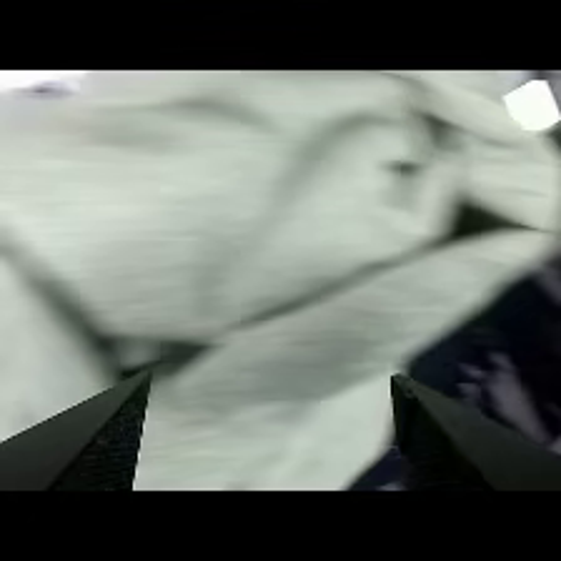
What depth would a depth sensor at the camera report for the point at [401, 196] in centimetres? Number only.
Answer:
37.6
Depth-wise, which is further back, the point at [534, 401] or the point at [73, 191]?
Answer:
point at [534, 401]
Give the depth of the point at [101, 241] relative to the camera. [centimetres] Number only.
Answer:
31.2
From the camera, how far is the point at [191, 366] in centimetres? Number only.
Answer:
33.1
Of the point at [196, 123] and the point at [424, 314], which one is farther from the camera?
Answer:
point at [424, 314]
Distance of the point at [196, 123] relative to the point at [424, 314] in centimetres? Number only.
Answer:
18.5
